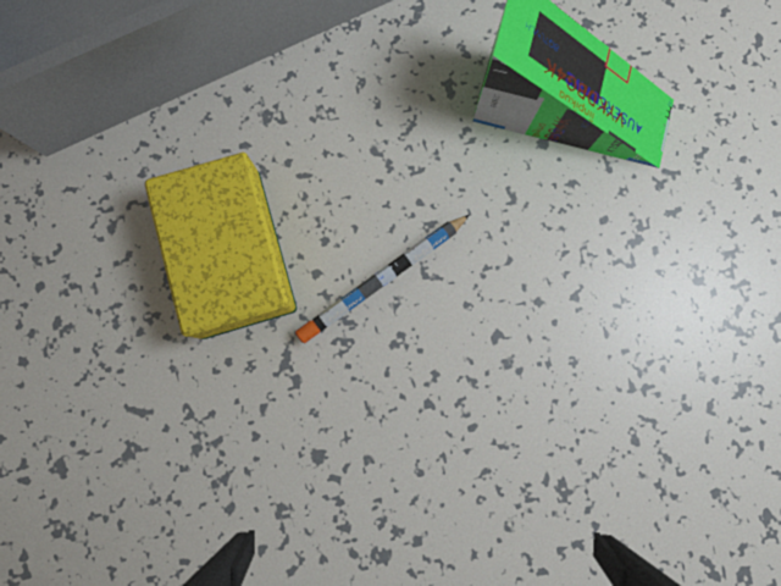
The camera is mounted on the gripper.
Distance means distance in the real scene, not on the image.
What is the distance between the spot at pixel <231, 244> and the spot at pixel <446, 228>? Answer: 11.8 centimetres
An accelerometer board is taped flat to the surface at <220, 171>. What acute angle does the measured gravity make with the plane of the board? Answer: 90°
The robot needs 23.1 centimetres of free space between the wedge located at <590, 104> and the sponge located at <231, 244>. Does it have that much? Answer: no
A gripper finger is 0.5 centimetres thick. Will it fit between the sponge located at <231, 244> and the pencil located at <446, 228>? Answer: yes
